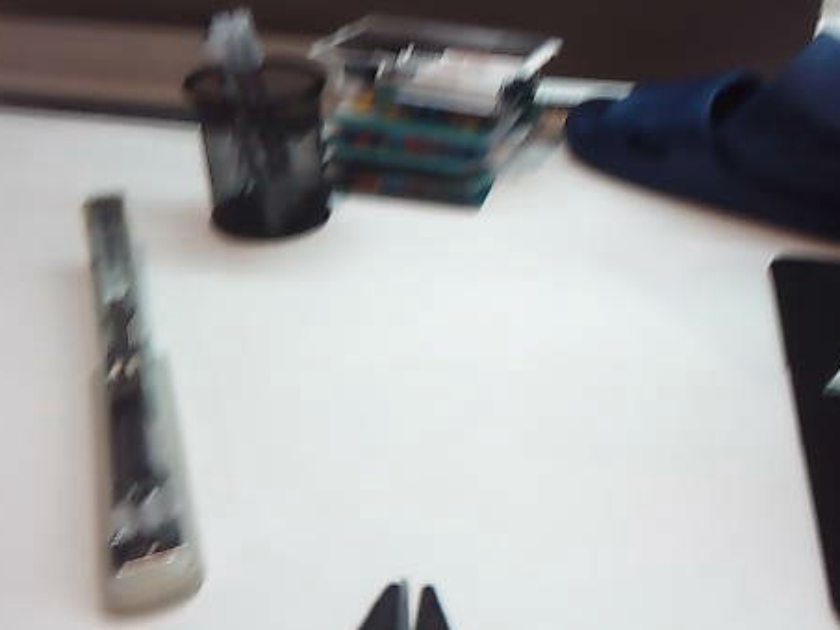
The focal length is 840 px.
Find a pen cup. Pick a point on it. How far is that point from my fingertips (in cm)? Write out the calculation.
Where the fingertips would meet: pixel (410, 607), depth ~ 9.6 cm
Pen cup: pixel (258, 115), depth ~ 53.0 cm
Ahead = object depth - fingertip depth = 53.0 - 9.6 = 43.4 cm
Right of the fingertips ~ -13.6 cm
Down from the fingertips ~ -14.0 cm
Straight-line distance = sqrt(ahead**2 + right**2 + down**2) = sqrt(43.4**2 + (-13.6)**2 + (-14.0)**2) = 47.6 cm
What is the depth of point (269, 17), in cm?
81.1
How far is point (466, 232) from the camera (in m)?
0.582
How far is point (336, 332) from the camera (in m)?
0.479
